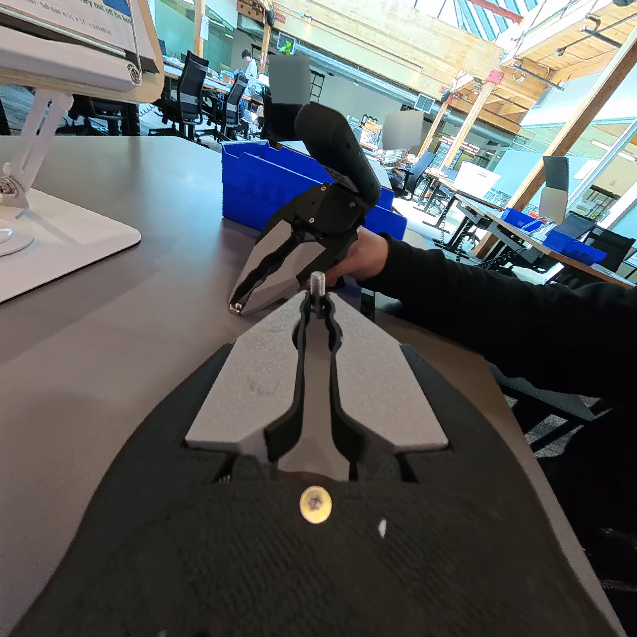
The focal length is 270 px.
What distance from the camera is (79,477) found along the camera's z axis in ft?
0.435

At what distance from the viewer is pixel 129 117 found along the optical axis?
640 mm

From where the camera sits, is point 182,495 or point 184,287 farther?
point 184,287

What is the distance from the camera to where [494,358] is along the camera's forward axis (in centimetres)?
36.2

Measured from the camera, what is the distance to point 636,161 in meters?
3.759

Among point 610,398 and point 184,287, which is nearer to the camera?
point 184,287

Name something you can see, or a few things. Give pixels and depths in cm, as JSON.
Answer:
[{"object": "black sleeve", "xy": [482, 310], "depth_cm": 33.4}, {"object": "blue bin", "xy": [268, 186], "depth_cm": 38.5}, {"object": "nut", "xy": [236, 307], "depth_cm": 26.3}, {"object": "silver bolt", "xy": [317, 283], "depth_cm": 13.4}]

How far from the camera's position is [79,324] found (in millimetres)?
198

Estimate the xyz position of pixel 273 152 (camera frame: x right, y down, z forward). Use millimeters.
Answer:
(-91, -334, 536)

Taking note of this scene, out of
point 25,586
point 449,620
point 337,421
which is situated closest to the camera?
point 449,620

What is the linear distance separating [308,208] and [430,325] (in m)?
0.220

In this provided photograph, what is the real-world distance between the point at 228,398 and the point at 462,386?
0.943 ft

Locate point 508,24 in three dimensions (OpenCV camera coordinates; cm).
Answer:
(320.9, -496.6, 450.8)

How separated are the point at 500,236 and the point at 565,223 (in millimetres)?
759

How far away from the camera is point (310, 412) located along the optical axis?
20.4cm

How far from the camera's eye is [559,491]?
0.307m

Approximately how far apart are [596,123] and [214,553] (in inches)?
249.15

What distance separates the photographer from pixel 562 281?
2.256 m
